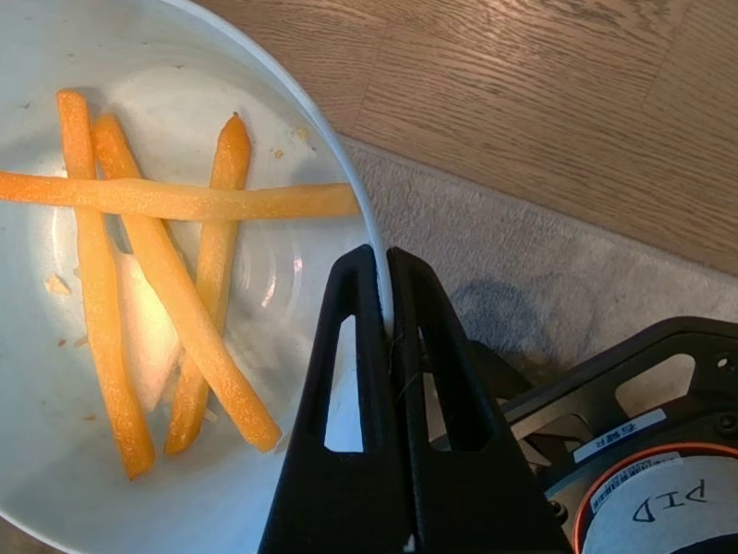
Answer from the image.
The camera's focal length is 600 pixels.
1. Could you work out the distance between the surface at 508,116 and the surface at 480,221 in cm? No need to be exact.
13
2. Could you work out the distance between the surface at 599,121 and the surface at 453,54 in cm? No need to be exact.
19
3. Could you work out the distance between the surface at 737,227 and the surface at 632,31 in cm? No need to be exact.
26
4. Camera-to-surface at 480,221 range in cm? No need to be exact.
77
